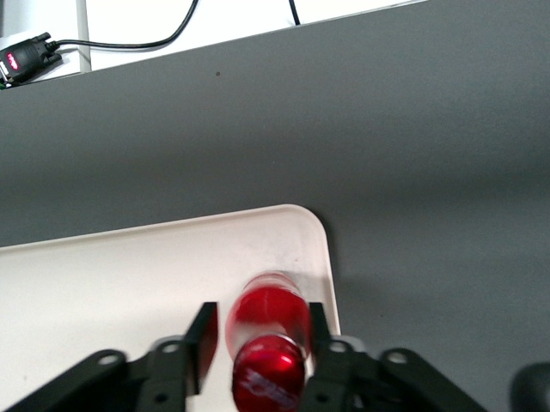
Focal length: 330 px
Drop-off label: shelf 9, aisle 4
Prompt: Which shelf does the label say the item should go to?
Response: The label says it should go to shelf 9.

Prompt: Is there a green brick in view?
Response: No, there is no green brick in view.

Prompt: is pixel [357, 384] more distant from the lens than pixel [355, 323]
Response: no

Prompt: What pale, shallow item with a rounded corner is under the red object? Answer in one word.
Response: Tray

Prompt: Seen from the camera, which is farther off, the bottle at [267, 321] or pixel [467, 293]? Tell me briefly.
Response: Pixel [467, 293] sits farther back.

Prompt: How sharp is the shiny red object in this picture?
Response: Slightly blurry

